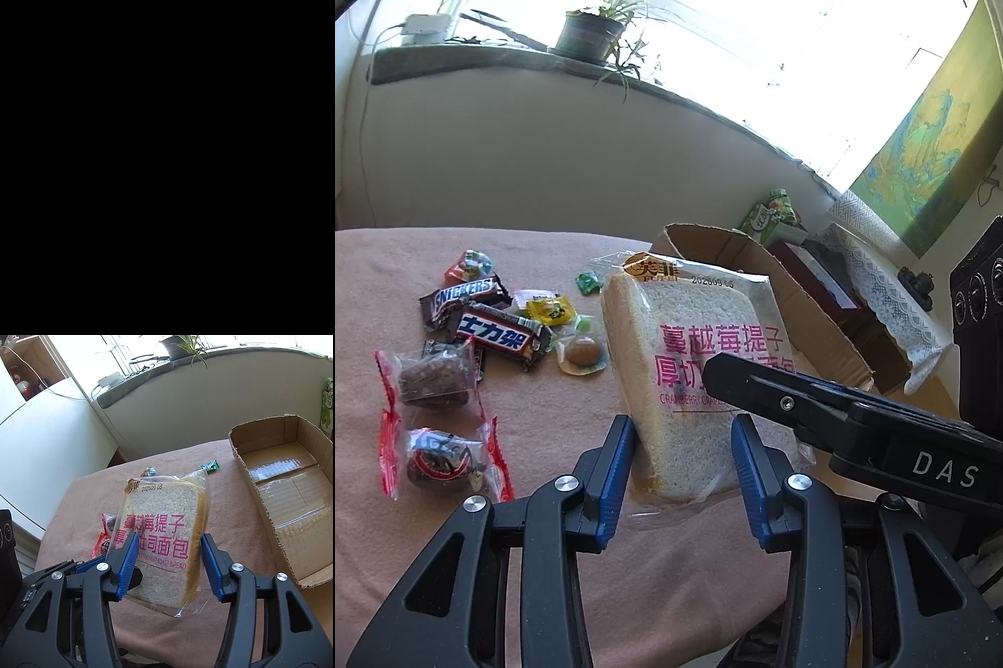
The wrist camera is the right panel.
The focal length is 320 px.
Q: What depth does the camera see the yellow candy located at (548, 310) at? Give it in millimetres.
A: Approx. 246 millimetres
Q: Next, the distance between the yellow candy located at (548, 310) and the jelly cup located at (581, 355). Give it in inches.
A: Approx. 1.9 inches
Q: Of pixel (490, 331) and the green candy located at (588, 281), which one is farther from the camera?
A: The green candy located at (588, 281)
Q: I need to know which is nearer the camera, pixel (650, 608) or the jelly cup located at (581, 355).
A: Pixel (650, 608)
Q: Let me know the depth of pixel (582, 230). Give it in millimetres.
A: Approx. 785 millimetres
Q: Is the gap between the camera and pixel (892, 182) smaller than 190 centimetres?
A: Yes
